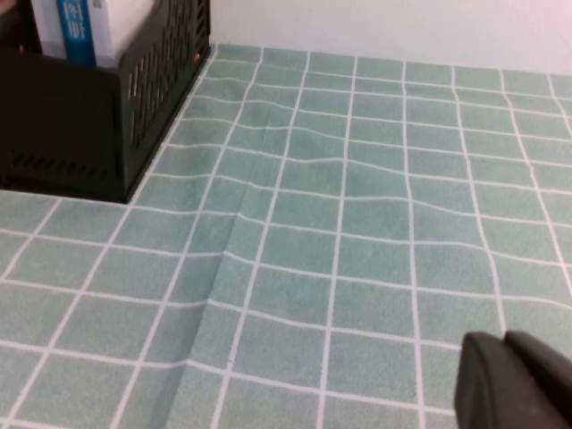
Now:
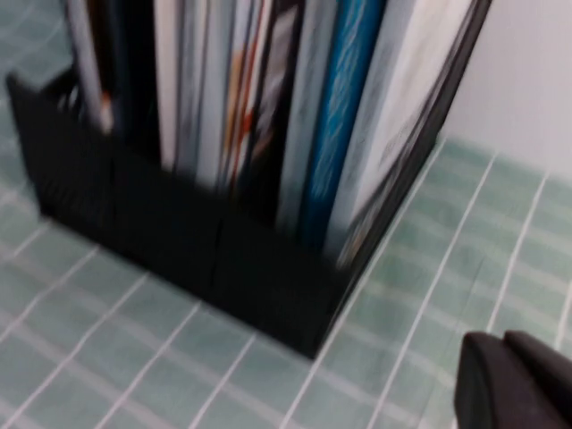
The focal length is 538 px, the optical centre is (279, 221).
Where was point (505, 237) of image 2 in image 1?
[285, 94]
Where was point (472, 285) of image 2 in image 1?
[264, 127]
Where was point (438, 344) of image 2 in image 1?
[243, 168]
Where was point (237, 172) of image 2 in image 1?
out of view
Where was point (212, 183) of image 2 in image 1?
out of view
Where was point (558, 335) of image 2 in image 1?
[342, 143]
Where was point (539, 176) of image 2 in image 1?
[304, 54]
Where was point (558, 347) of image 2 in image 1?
[343, 149]
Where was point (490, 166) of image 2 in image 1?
[262, 55]
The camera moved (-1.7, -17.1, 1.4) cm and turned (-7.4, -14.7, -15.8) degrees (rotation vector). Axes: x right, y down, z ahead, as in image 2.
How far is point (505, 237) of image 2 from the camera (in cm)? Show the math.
Match in image 1: (285, 94)
Lens distortion: small
Corrected for the turn = (285, 94) rotated by (7.4, 14.7, 15.8) degrees = (477, 38)
Disparity in y = 38 - 237 = -199 px
Pixels from centre = 38 - 221 = -183 px
Depth = (focal length × move down - pixels from centre × move ahead) / disparity = (538 × (-17.1) - (-183) × 1.4) / (-199) = (-9199.8 - (-256.2)) / (-199) = -8943.6 / (-199) = 44.9 cm
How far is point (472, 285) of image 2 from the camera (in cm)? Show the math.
Match in image 1: (264, 127)
Lens distortion: small
Corrected for the turn = (264, 127) rotated by (7.4, 14.7, 15.8) degrees = (443, 69)
Disparity in y = 69 - 285 = -216 px
Pixels from centre = 69 - 221 = -152 px
Depth = (focal length × move down - pixels from centre × move ahead) / disparity = (538 × (-17.1) - (-152) × 1.4) / (-216) = (-9199.8 - (-212.8)) / (-216) = -8987 / (-216) = 41.6 cm
